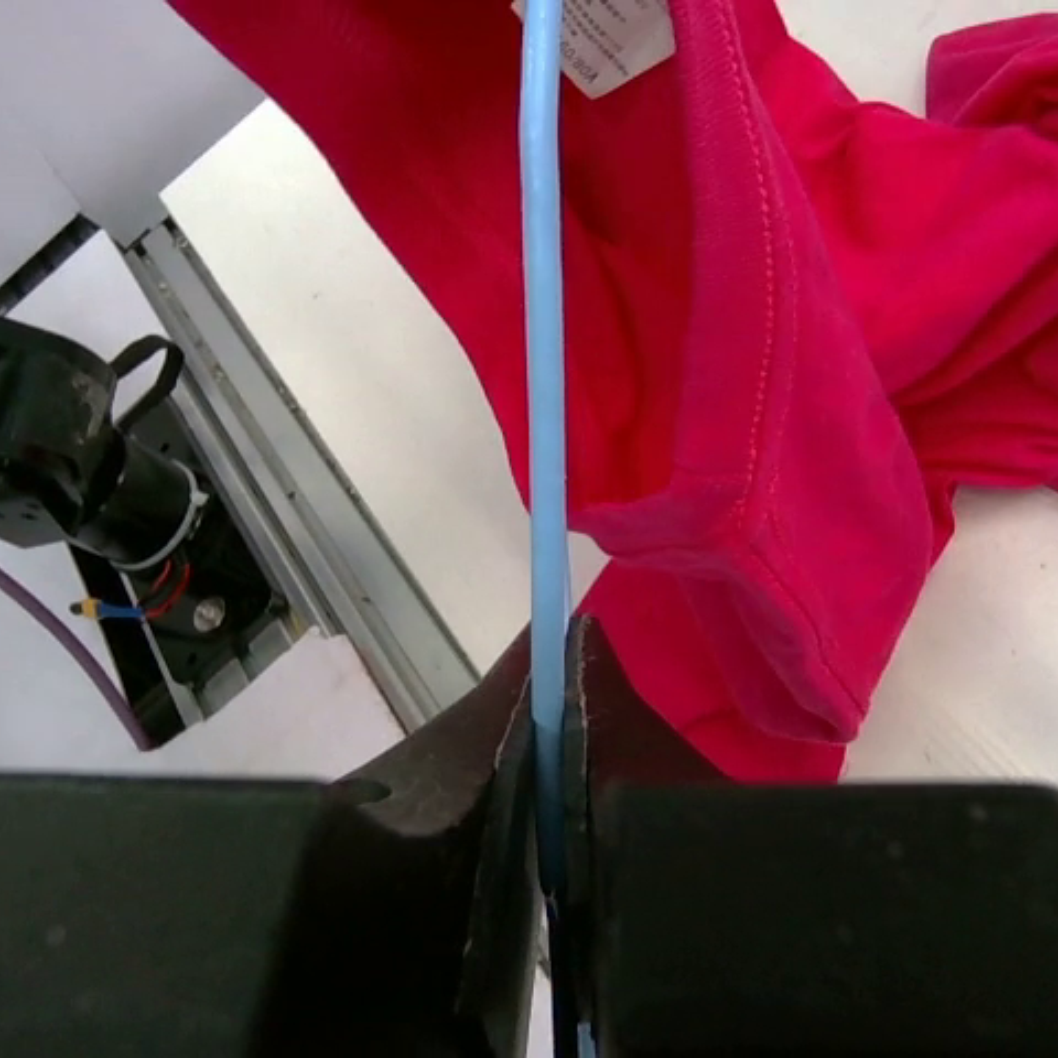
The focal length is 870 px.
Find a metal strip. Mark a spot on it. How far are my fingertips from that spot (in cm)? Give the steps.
Where the fingertips would meet: at (563, 638), depth ~ 14.9 cm
Metal strip: at (303, 516), depth ~ 47.2 cm
Forward = object depth - fingertip depth = 47.2 - 14.9 = 32.3 cm
Right of the fingertips ~ -15.6 cm
Down from the fingertips ~ -3.0 cm
Straight-line distance = sqrt(forward**2 + right**2 + down**2) = sqrt(32.3**2 + (-15.6)**2 + (-3.0)**2) = 36.0 cm
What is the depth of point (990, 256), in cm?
27.8
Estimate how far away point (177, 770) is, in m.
0.42
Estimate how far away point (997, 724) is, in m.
0.30
